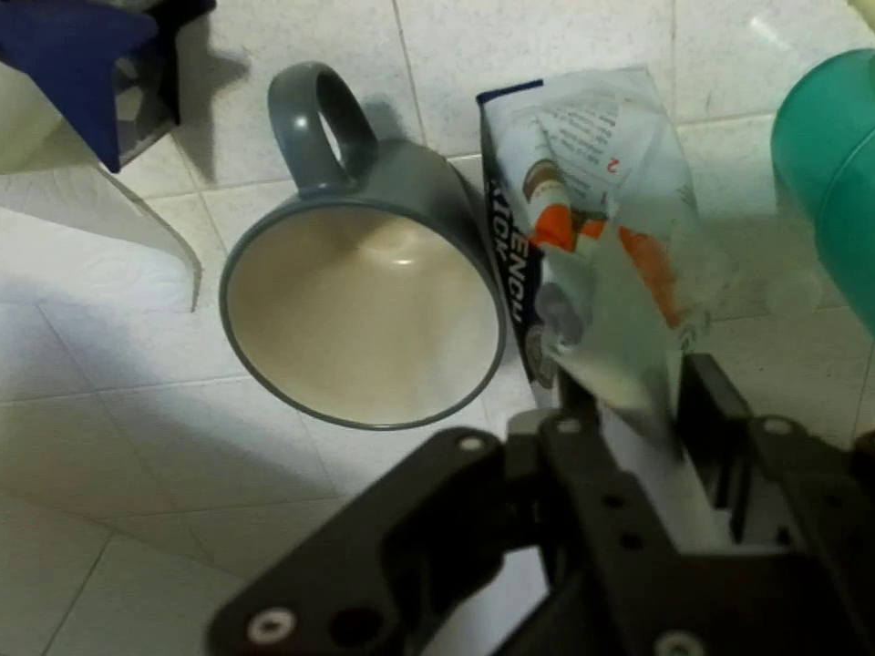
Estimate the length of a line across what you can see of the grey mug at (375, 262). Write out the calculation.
Real span ≈ 12.1 cm
Opposite edges: (335, 423), (406, 140)
Span in the image = sqrt((406 - 335)^2 + (423 - 140)^2) = 292 px
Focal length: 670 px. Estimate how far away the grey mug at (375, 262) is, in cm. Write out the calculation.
Depth = focal length * real span / span in the image = 670 * 12.1 / 292 = 27.8 cm
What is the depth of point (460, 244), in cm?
22.1
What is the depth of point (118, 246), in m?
0.32
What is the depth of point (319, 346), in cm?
26.2
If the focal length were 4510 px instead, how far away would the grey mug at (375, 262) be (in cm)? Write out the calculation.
Depth = focal length * real span / span in the image = 4510 * 12.1 / 292 = 186.9 cm
